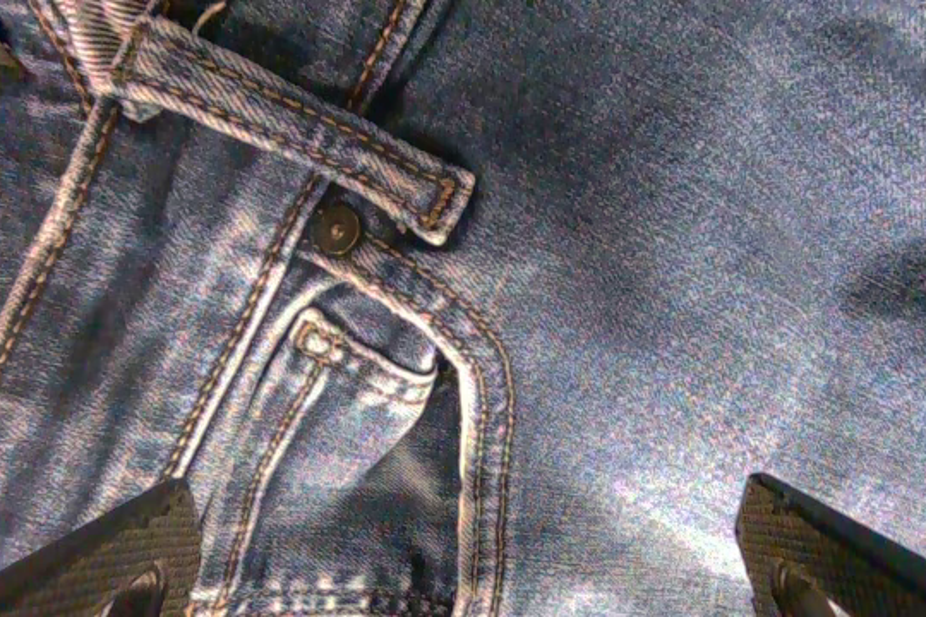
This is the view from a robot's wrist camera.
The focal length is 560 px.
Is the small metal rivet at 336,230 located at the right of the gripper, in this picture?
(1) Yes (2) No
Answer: 2
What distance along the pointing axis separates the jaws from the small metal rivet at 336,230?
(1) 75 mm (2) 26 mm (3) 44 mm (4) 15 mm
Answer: 3
